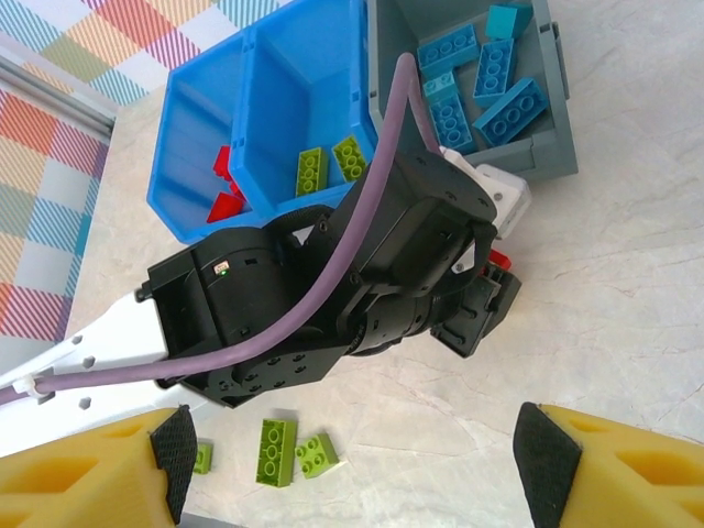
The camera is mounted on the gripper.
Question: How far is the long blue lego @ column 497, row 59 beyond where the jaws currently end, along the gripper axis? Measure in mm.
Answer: 412 mm

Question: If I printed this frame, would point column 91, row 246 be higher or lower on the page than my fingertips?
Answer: higher

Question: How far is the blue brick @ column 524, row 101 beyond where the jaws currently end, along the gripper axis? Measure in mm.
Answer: 366 mm

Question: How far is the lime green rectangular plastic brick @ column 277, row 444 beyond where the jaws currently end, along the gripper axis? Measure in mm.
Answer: 253 mm

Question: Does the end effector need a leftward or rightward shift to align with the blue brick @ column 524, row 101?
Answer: right

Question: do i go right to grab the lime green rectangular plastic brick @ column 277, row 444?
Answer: no

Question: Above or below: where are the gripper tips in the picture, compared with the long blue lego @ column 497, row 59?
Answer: below

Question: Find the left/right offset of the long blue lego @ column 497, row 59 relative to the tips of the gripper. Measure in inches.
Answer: right: 5.8 in

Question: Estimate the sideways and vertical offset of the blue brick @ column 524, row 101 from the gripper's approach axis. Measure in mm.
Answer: right: 164 mm, up: 32 mm

